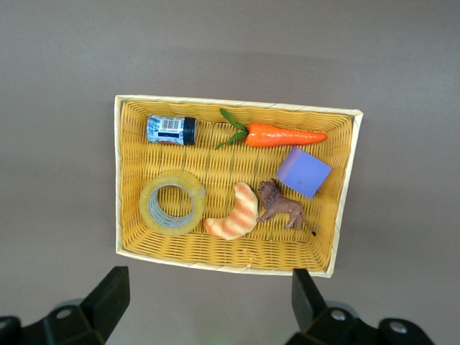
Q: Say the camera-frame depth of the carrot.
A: 18.4 inches.
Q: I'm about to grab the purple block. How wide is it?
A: 2.8 inches.
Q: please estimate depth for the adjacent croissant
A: 19.7 inches.
